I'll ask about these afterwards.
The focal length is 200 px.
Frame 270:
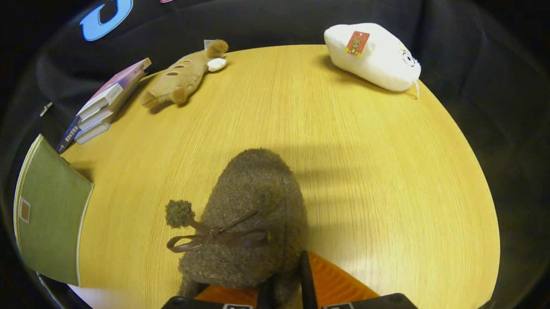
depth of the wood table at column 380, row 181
The camera is 182 mm from the wood table at column 380, row 181.

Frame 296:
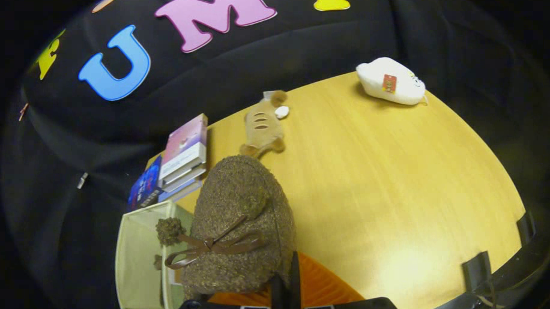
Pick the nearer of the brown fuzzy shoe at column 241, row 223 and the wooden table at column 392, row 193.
The brown fuzzy shoe is closer to the camera.

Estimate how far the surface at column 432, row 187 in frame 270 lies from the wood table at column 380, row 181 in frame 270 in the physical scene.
Approximately 67 mm.

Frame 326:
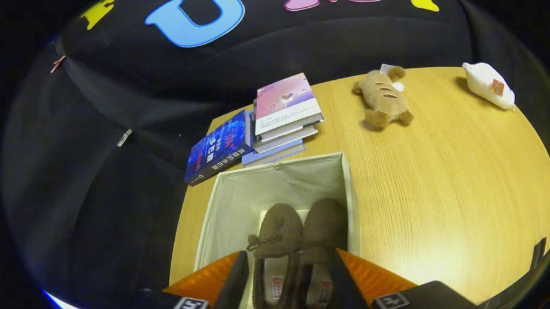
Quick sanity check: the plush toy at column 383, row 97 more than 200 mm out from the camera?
Yep.

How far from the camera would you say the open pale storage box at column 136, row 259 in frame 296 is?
Roughly 295 mm from the viewpoint.

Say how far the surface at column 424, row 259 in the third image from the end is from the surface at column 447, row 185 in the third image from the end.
It's about 103 mm.

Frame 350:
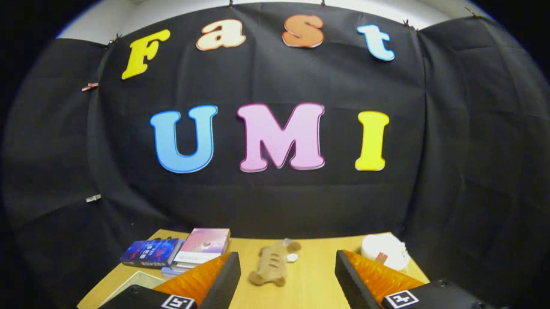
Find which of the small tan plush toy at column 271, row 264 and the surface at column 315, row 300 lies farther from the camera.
I think the small tan plush toy at column 271, row 264.

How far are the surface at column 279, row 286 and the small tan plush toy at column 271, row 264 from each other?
Just about 87 mm.

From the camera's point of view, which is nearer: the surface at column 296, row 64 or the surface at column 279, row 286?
It's the surface at column 279, row 286.

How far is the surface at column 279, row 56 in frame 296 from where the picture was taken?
Close to 659 mm.

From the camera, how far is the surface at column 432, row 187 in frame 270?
162 mm, roughly.

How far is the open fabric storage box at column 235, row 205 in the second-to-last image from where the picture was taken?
Approximately 312 mm.

